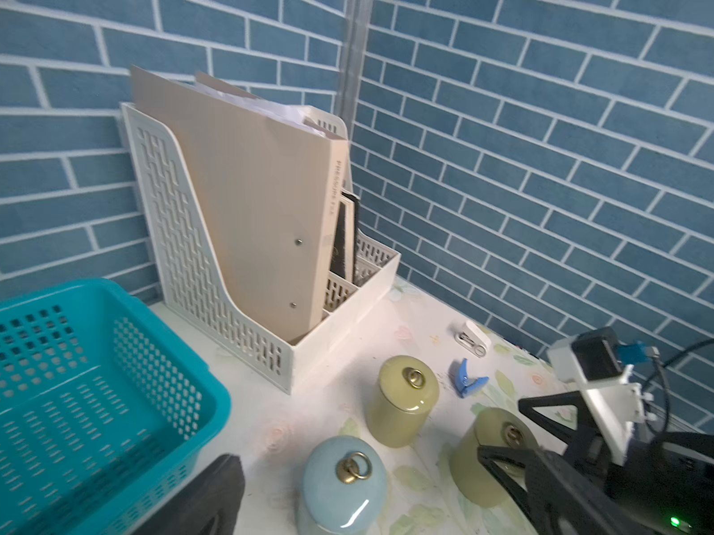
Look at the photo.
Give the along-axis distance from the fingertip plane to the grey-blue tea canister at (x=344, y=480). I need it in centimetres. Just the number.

10

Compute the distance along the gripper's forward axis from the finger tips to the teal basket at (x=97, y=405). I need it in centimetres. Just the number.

19

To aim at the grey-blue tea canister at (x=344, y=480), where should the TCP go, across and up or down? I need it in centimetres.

left: 4 and down: 18

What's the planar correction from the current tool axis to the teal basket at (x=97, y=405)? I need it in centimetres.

left: 34 and down: 19

